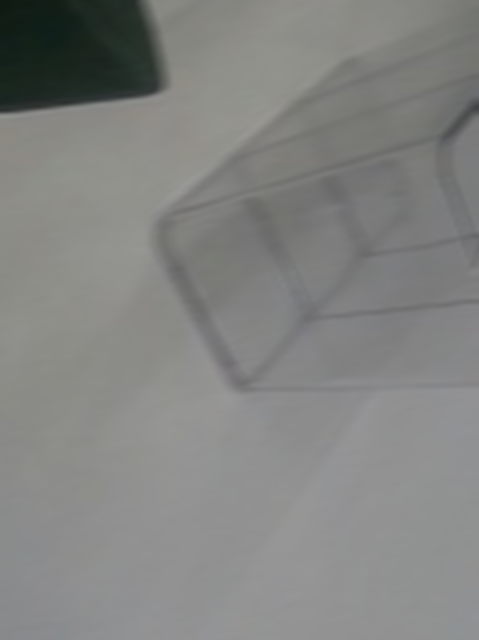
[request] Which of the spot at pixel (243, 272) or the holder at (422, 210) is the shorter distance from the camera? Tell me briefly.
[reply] The holder at (422, 210), by the look of it.
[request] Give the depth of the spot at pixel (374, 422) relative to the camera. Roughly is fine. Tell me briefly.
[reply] The spot at pixel (374, 422) sits about 29 cm away.
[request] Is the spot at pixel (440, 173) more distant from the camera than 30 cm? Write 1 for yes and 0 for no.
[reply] 0
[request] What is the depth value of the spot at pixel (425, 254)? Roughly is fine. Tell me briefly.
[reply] The depth is 17 cm.
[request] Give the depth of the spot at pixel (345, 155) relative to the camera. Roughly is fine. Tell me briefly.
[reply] It's 18 cm away.
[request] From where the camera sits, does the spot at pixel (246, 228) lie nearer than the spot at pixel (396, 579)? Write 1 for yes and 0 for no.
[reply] 1
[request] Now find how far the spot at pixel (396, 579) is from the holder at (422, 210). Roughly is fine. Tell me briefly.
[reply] 18 cm
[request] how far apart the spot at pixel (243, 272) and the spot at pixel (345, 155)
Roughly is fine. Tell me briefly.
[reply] Roughly 4 cm.
